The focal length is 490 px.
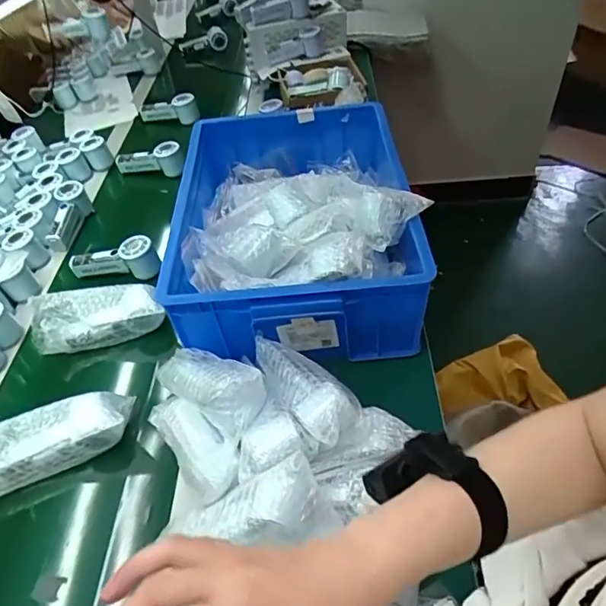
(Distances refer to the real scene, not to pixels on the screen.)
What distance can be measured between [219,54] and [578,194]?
1.512m

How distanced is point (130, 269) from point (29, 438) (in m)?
0.336

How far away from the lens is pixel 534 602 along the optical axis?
1.252 feet

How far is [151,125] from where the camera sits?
4.078 ft

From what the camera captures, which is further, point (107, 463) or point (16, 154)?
point (16, 154)

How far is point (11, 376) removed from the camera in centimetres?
79.6

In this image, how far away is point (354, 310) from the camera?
620 mm

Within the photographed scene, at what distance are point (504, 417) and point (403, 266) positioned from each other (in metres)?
0.475

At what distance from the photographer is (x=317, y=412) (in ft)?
1.740

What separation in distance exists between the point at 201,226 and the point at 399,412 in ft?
1.718

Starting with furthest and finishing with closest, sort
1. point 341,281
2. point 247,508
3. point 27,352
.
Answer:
point 27,352, point 341,281, point 247,508

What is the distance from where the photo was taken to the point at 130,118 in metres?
1.258

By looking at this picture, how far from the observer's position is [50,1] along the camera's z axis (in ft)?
5.228

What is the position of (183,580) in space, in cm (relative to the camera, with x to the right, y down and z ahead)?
(-6.1, 14.1, 24.7)

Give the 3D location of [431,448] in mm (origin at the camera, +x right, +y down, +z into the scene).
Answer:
(87, 99, 332)

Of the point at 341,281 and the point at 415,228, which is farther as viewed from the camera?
the point at 415,228

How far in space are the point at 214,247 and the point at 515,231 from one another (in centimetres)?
150.0

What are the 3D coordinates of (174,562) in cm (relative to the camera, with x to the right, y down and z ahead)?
(-6.8, 13.8, 25.9)

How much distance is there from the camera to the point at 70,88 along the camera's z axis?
52.13 inches

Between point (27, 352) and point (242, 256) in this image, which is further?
point (27, 352)

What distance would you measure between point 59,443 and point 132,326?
0.683 ft

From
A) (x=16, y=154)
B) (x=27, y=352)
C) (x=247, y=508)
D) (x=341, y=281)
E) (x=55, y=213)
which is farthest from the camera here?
(x=16, y=154)

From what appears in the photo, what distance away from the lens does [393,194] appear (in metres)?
0.653
